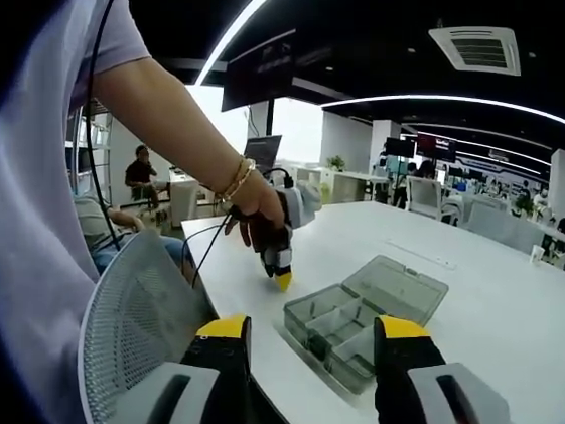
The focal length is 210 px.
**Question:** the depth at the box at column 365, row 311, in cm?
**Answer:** Estimated at 29.4 centimeters.

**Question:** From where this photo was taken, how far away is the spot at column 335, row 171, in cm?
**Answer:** It's 442.5 centimeters away.

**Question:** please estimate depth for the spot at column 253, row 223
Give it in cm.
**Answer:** About 36.1 centimeters.

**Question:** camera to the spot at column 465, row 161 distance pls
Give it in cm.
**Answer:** Close to 443.3 centimeters.

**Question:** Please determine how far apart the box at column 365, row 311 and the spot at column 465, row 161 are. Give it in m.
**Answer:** About 6.910 meters apart.

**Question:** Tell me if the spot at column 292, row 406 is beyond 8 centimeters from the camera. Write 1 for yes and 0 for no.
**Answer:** 1

